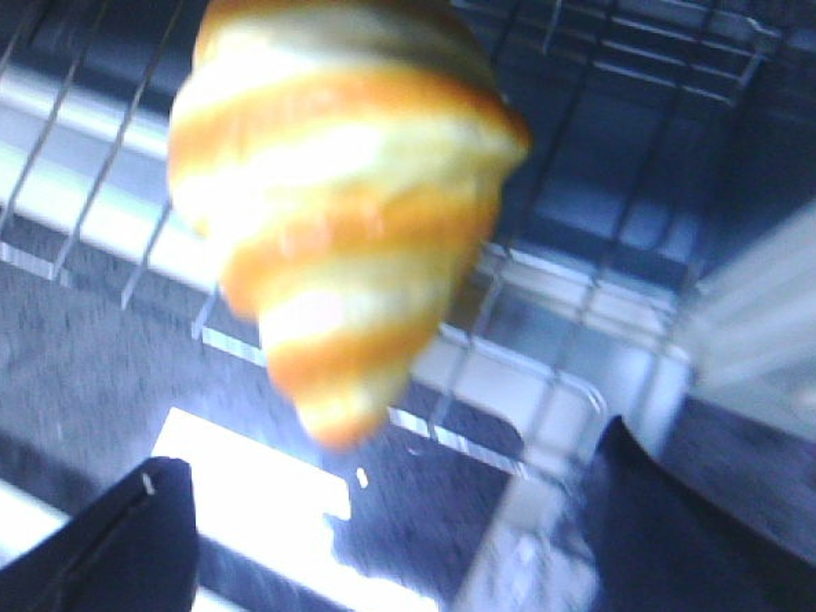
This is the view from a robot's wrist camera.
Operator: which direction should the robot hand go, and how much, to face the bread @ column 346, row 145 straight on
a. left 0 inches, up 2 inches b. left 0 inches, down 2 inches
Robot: a
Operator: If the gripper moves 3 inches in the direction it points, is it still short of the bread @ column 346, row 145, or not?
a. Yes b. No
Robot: b
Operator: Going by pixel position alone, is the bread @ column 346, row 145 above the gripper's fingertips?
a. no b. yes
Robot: b
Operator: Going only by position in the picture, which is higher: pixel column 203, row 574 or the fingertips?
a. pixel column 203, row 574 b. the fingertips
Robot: b
